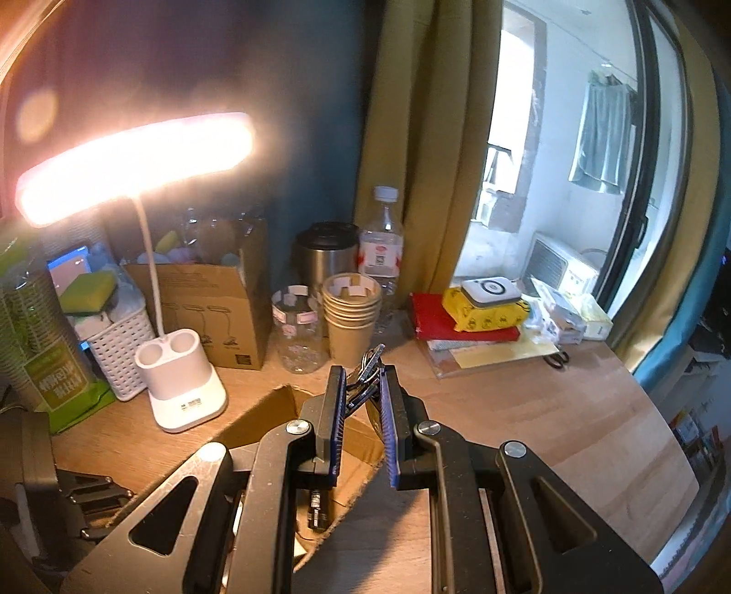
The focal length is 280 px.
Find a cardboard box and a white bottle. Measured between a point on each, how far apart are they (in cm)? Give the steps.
Cardboard box: pixel (222, 302), depth ≈ 30.0 cm
White bottle: pixel (382, 238), depth ≈ 37.5 cm
Offset in the image plane ≈ 20.8 cm
Depth offset = 37.5 - 30.0 = 7.5 cm
Distance = √(offset in the image plane² + depth offset²) = √(20.8² + 7.5²) = 22.1 cm
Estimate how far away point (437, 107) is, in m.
0.304
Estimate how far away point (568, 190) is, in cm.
179.2
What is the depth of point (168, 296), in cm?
28.7
